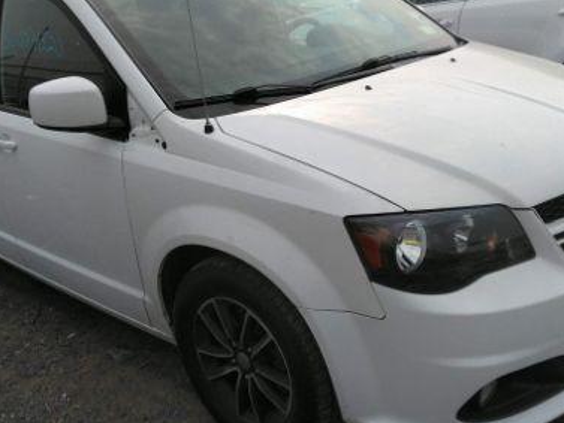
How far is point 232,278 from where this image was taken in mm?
2318

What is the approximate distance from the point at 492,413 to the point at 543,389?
0.18m

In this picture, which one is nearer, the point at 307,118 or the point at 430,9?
the point at 307,118

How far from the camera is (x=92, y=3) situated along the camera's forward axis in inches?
111

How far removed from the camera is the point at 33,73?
313 centimetres

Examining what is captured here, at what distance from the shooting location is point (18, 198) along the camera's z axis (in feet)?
11.0

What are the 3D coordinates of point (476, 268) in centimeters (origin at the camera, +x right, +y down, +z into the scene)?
(55, 16, 201)

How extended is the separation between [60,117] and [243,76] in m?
0.68

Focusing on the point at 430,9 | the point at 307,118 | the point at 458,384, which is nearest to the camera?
the point at 458,384

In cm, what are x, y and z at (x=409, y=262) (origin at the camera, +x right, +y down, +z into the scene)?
(35, 14, 198)

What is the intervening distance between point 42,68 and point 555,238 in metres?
2.18

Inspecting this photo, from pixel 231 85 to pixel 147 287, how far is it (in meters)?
0.84

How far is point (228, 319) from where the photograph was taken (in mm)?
2469

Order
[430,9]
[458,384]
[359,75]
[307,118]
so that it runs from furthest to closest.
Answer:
[430,9], [359,75], [307,118], [458,384]

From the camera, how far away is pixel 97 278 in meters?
3.07

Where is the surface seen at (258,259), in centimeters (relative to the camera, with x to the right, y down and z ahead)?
(-7, 15, 221)

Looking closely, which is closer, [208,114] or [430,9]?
[208,114]

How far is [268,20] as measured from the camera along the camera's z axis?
3.00 metres

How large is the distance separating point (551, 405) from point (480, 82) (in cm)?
124

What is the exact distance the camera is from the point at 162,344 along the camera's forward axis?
349cm

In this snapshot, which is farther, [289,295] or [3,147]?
[3,147]

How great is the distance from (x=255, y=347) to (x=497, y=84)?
4.45 ft

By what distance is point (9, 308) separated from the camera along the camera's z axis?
4079 mm
